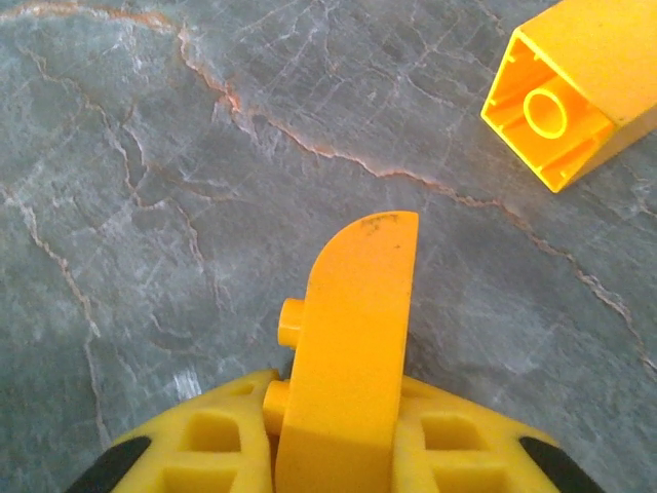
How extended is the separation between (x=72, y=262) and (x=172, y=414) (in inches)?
2.80

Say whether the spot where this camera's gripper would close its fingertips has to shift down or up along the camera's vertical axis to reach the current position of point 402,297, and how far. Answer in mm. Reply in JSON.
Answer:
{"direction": "up", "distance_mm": 25}

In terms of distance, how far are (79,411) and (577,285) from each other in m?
0.132

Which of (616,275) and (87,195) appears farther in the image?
(87,195)

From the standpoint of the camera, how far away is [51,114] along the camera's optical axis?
0.445 ft

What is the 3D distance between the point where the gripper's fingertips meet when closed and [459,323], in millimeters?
36

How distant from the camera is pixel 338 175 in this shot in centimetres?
11.7

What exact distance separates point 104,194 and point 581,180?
140 millimetres

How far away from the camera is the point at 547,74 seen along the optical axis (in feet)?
0.332

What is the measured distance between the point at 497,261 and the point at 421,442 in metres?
0.057

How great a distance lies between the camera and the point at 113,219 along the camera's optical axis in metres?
0.120

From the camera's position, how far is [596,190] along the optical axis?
10.8 centimetres

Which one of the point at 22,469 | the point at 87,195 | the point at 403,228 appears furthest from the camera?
the point at 87,195

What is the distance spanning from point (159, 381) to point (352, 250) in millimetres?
66

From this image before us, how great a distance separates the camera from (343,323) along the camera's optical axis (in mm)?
71

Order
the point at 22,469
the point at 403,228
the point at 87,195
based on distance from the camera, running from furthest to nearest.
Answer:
1. the point at 87,195
2. the point at 22,469
3. the point at 403,228

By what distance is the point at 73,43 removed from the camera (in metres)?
0.145

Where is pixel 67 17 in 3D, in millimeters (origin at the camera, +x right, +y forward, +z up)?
(-100, 150, 85)

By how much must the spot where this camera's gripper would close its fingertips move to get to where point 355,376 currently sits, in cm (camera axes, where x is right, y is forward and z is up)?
(0.4, -2.6, 1.3)

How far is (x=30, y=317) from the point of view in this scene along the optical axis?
11.3cm

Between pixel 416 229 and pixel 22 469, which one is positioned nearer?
pixel 416 229

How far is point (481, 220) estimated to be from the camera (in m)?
0.109

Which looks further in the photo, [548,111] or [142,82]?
[142,82]

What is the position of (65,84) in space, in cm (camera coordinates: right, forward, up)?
(-9.4, 13.9, 5.5)

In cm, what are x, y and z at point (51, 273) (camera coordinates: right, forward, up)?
(-8.2, 11.6, -0.9)

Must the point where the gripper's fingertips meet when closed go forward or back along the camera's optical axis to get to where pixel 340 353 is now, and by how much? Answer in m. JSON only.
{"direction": "back", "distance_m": 0.024}
